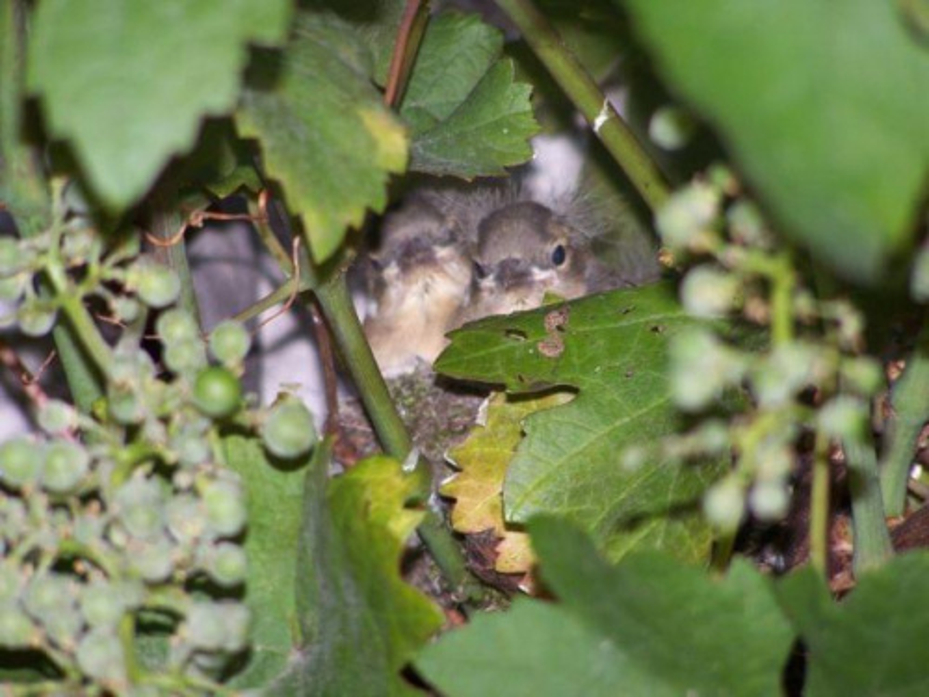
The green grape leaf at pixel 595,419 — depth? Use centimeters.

The green grape leaf at pixel 595,419 lies at roughly 48.7cm from the camera.

